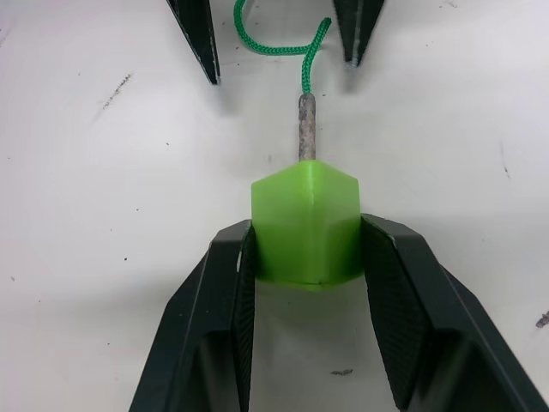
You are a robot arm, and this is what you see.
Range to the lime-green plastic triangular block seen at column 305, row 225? 7.8 cm
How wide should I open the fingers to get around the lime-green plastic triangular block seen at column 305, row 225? 2.9 cm
